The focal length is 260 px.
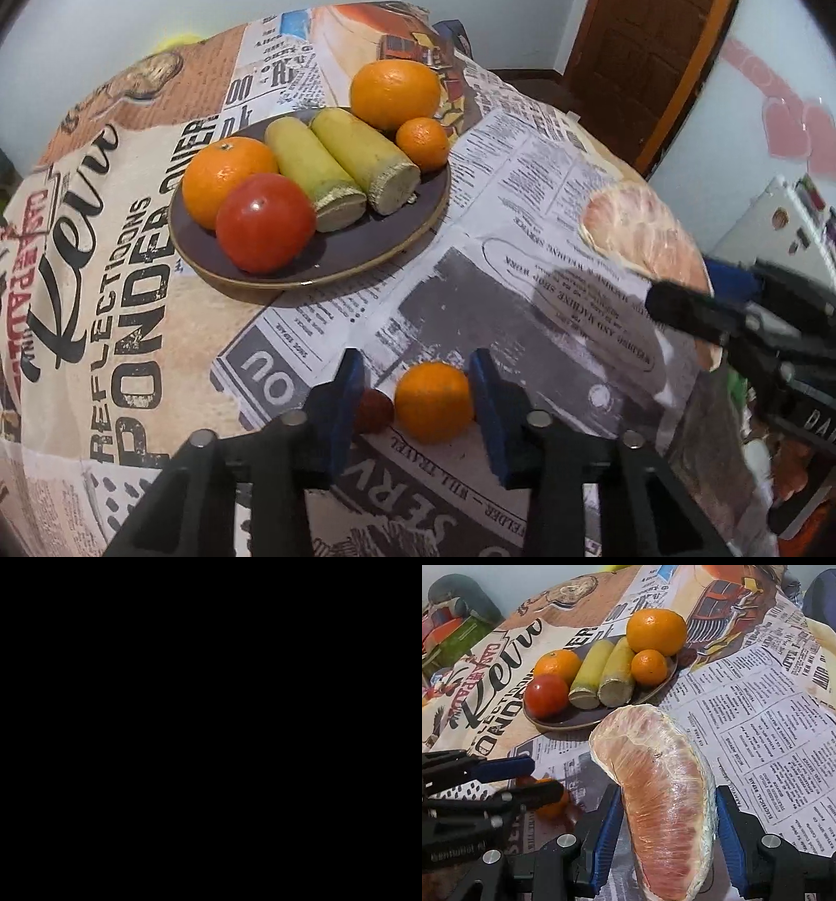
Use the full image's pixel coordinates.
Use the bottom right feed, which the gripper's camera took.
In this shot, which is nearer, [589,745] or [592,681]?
[589,745]

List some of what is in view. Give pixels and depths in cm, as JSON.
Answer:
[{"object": "plastic-wrapped pomelo wedge", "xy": [661, 800], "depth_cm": 10.4}, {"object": "blue chair", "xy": [831, 609], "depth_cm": 81.3}, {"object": "plate", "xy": [557, 723], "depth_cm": 26.2}]

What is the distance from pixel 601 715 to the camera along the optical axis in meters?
0.258

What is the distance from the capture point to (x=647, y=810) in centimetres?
10.5

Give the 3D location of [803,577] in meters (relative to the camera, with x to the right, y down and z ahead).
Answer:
(0.884, -0.834, 0.931)

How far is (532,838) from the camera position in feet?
0.626

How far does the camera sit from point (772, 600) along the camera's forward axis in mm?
329

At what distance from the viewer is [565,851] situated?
75 millimetres

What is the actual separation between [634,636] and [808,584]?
1.353m

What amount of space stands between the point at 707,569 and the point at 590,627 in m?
0.249

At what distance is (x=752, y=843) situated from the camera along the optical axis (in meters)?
0.072

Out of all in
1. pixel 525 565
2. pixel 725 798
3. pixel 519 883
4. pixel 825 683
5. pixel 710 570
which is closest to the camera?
pixel 519 883

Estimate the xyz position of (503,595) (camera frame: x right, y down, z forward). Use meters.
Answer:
(-0.831, -0.857, 1.327)

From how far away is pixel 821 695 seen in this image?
0.622 ft

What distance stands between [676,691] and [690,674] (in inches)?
1.13

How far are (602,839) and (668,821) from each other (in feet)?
0.098

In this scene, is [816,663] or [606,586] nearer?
[816,663]

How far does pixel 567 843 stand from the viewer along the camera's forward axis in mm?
79
